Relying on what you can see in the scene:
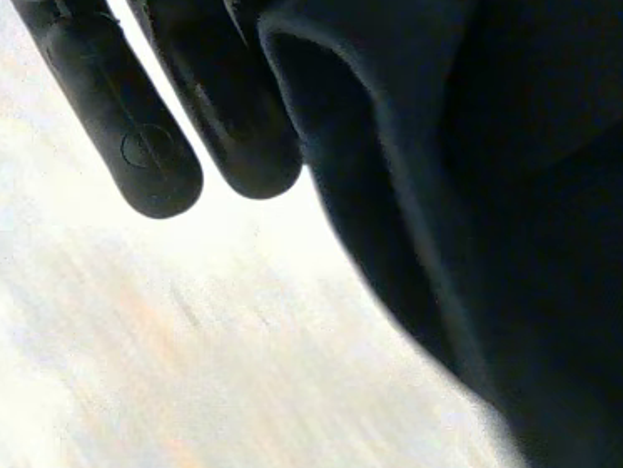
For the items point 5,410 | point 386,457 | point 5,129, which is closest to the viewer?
point 386,457

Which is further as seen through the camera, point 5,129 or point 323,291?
point 5,129

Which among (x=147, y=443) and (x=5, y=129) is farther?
(x=5, y=129)

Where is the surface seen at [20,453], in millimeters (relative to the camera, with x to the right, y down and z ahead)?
(-255, 193, 591)

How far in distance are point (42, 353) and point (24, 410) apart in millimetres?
51

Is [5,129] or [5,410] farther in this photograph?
[5,129]

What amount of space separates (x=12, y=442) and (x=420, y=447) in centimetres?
36.2

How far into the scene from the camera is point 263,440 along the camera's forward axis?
20.98 inches

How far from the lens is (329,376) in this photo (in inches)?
21.08

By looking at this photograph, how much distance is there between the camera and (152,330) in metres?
0.596

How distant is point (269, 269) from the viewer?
585mm

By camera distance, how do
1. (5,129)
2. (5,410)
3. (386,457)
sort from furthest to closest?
1. (5,129)
2. (5,410)
3. (386,457)

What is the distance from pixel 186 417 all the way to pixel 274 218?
187mm

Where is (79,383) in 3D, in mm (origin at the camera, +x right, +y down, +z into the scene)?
(-207, 133, 599)

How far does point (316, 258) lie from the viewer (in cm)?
57.5

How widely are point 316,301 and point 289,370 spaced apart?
61 mm

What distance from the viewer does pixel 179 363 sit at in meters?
0.578

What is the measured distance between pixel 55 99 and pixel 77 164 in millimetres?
100

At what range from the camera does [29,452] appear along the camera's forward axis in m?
0.590

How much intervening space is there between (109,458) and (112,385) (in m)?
0.061

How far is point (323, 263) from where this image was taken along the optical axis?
1.876 feet

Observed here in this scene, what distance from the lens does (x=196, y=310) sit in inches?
23.28

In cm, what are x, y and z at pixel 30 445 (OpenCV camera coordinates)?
(-24.7, 18.6, 59.2)
